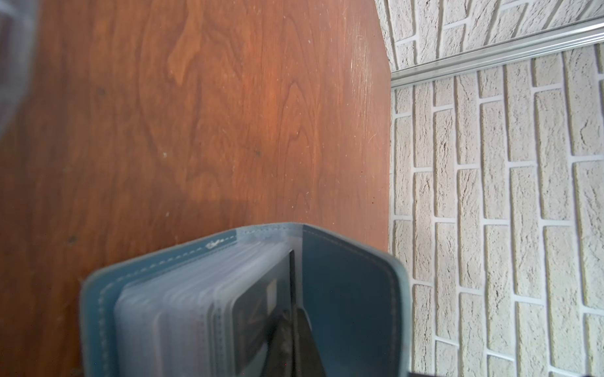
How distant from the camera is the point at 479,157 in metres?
0.54

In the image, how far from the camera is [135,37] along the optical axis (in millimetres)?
71

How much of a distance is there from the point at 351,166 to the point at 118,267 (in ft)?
0.84

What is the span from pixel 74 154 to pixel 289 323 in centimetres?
8.3

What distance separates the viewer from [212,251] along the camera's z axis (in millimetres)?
90

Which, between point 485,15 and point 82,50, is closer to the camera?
point 82,50

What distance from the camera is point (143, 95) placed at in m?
0.07

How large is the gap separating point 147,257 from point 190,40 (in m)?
0.08

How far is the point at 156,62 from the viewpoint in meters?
0.08

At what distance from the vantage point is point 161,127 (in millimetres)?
78

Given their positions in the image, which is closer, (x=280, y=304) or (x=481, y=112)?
(x=280, y=304)

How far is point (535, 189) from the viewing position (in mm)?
490

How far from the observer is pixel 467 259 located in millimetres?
522

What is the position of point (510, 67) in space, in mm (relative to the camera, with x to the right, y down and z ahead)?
(480, -259, 542)

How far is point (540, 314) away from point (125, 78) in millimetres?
711

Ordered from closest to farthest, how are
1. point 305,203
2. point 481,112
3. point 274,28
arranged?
point 274,28, point 305,203, point 481,112

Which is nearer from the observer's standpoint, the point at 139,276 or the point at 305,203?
the point at 139,276

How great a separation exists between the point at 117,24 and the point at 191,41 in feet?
0.09

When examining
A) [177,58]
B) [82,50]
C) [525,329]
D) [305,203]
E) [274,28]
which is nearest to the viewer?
[82,50]

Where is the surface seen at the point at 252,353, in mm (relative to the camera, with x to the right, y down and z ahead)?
(-16, 50, 70)

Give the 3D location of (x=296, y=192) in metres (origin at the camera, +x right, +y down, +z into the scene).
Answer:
(-0.005, 0.003, 0.162)

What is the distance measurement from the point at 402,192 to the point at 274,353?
23.80 inches

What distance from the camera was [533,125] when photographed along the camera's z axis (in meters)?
0.51
